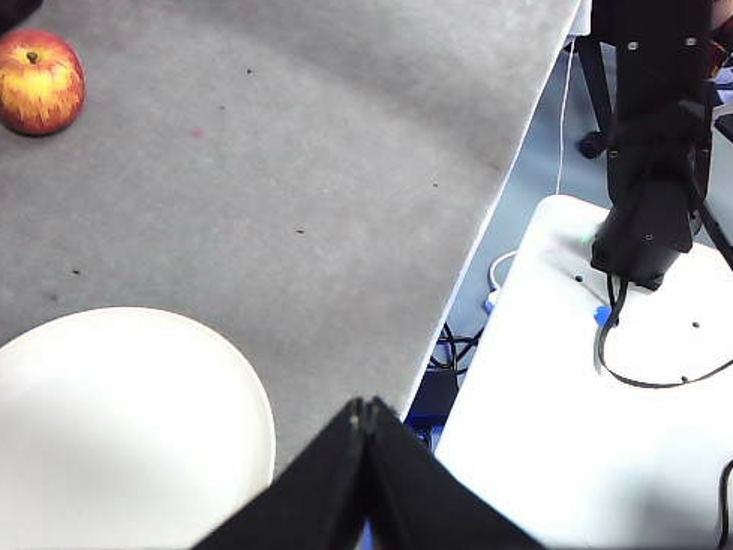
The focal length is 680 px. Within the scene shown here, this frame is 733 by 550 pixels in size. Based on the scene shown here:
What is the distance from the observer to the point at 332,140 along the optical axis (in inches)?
23.20

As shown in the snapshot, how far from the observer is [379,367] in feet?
1.569

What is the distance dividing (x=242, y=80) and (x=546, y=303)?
0.332 m

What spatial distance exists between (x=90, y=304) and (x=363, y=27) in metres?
0.378

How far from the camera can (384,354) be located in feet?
1.587

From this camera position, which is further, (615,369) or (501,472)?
(615,369)

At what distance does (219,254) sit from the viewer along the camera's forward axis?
0.515m

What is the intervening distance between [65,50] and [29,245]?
156 millimetres

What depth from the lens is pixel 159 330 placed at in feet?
1.505

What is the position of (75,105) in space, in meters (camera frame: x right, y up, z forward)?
(-0.231, 0.135, 0.546)

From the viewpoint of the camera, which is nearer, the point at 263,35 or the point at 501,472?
the point at 501,472

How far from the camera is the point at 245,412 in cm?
44.0

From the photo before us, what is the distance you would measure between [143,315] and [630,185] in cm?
33.4

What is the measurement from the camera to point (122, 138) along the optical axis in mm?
564

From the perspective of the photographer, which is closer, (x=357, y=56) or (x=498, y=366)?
(x=498, y=366)

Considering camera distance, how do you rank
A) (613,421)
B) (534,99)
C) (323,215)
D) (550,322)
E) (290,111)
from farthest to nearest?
(534,99) → (290,111) → (323,215) → (550,322) → (613,421)

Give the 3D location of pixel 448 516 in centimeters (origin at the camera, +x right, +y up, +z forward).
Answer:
(1.0, -3.1, 8.6)

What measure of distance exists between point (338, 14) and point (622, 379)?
0.438 metres

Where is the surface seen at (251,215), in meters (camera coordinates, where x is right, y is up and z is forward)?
(-0.091, 0.047, 0.537)

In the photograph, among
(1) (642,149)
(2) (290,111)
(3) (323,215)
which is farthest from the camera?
(2) (290,111)

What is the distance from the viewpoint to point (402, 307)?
0.506 m

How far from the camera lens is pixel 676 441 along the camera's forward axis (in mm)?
468

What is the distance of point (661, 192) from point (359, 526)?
389mm
